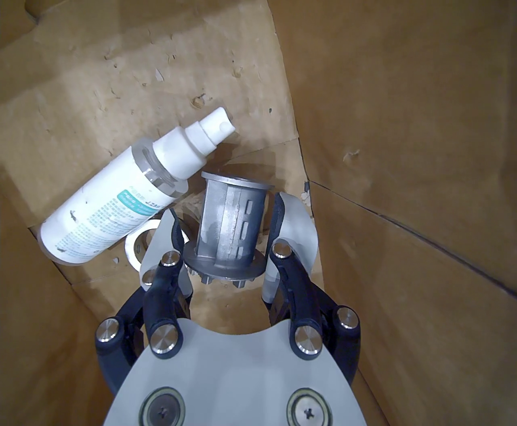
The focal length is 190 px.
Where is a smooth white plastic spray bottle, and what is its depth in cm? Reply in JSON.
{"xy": [114, 205], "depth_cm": 10.5}
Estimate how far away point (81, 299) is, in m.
0.165
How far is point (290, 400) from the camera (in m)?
0.046
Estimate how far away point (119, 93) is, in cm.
11.4
